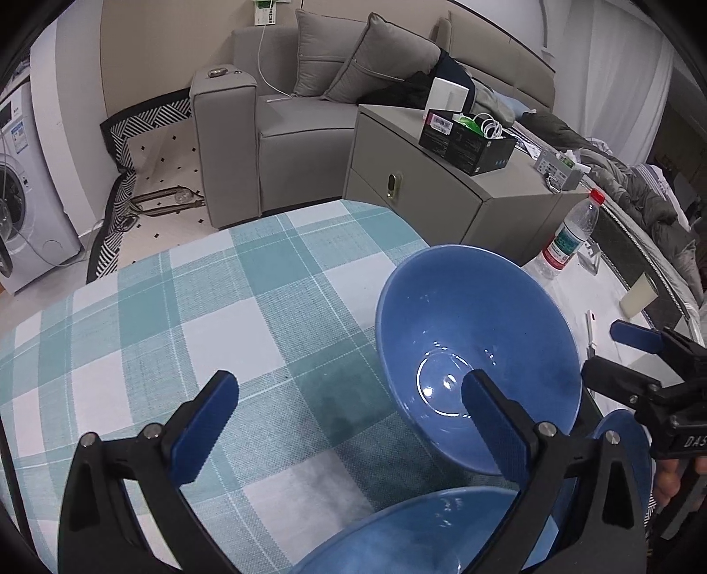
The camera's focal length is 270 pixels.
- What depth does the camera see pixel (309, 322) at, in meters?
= 0.238
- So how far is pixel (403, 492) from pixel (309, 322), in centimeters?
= 16.5
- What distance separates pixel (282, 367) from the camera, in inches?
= 8.3
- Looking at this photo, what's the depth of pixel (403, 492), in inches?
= 6.3
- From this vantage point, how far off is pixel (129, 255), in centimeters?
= 76.3
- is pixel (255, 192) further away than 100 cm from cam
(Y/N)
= N
